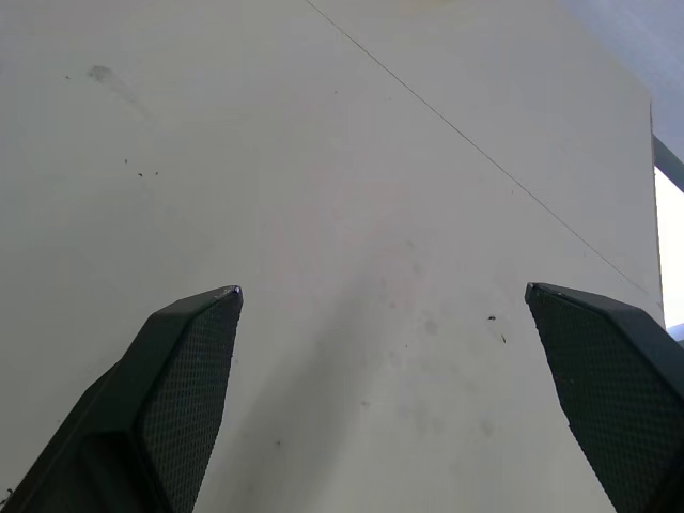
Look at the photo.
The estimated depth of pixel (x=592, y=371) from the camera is 7.6 centimetres.
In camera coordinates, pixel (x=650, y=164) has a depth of 45.8 centimetres.
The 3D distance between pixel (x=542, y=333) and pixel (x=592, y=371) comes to 2.2 centimetres.
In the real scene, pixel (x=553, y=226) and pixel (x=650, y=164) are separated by 26.3 centimetres, point to point.
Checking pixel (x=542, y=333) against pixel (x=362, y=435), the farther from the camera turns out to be pixel (x=362, y=435).
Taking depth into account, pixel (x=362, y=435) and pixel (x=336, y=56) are 21.7 centimetres apart.
